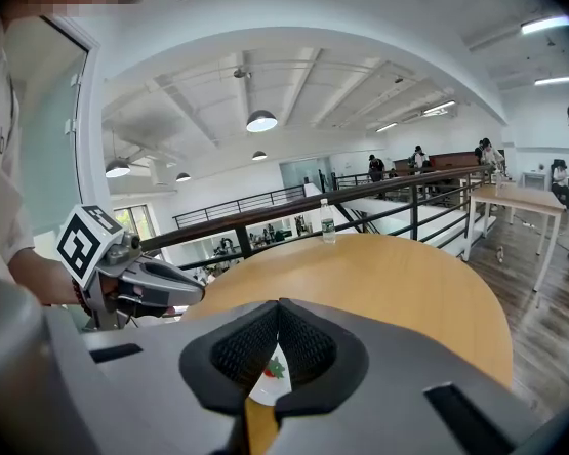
distance camera to point (324, 153) ... 5.86 metres
distance camera to point (198, 123) ... 3.58 metres
distance camera to point (350, 99) ... 3.95 metres
distance camera to point (302, 173) ... 5.96 metres
